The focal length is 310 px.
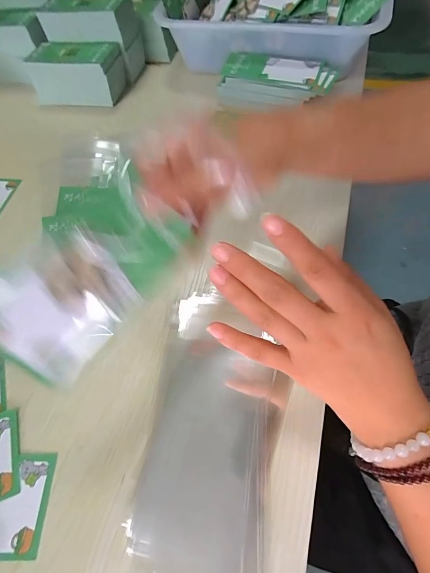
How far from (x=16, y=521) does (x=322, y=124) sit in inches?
14.02

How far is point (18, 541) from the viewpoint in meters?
0.22

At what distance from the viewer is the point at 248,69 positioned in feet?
1.40

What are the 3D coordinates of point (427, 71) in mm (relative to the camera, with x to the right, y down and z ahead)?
(1257, -1273, 1815)

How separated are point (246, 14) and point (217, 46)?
0.184ft

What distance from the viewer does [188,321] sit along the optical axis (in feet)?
0.93

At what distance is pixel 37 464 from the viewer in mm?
242

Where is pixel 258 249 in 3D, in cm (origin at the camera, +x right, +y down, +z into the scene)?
(4.6, -3.9, 32.9)

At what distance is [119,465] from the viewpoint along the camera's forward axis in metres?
0.24

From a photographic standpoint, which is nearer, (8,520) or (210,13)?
(8,520)

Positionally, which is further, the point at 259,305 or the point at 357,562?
the point at 357,562

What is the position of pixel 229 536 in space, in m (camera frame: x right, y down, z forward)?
(0.011, 0.181, 0.221)

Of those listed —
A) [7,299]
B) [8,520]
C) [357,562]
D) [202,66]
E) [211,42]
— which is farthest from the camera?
[202,66]

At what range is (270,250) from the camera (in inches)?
12.98

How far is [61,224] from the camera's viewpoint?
0.32 m

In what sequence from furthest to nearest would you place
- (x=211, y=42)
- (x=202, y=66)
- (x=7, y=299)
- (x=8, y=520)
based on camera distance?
(x=202, y=66), (x=211, y=42), (x=7, y=299), (x=8, y=520)

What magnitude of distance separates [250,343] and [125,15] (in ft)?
1.81

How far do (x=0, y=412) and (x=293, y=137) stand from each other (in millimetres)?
312

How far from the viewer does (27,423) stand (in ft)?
0.84

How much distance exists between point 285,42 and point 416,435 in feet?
1.58

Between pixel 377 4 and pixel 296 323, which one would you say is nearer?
pixel 296 323

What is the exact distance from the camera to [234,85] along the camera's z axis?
434 millimetres

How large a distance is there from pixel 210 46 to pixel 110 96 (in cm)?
17.0
